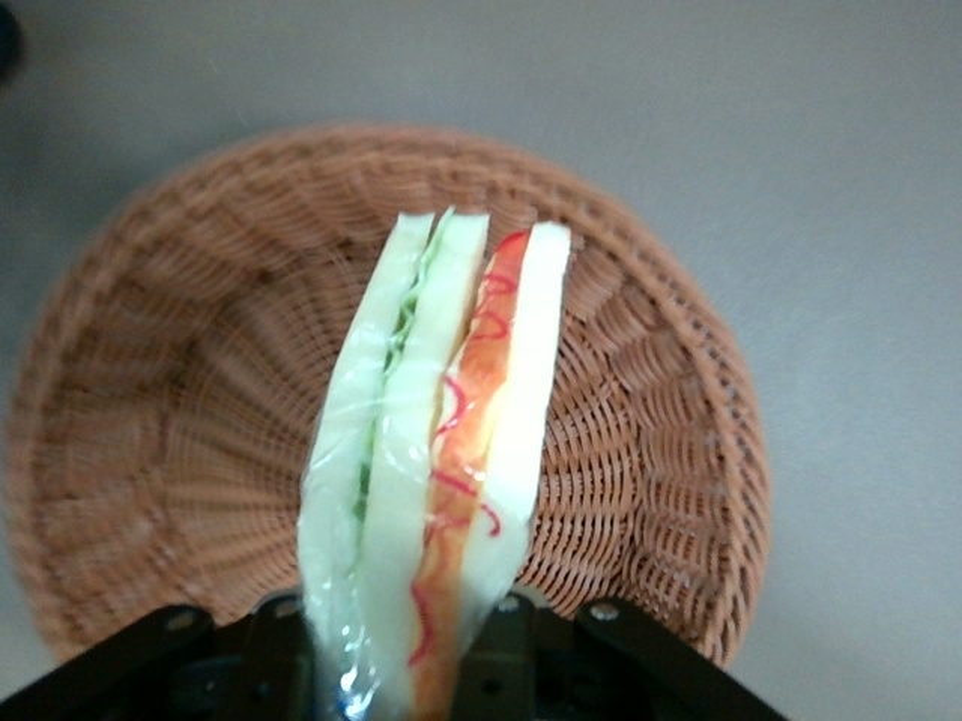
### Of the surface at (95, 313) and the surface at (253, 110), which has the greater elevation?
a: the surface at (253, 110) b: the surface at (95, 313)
b: the surface at (95, 313)

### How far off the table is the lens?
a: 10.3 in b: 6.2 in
a: 10.3 in

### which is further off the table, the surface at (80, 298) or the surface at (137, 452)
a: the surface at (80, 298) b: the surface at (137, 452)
a: the surface at (80, 298)

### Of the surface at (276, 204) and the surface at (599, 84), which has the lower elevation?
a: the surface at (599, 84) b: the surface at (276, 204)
a: the surface at (599, 84)

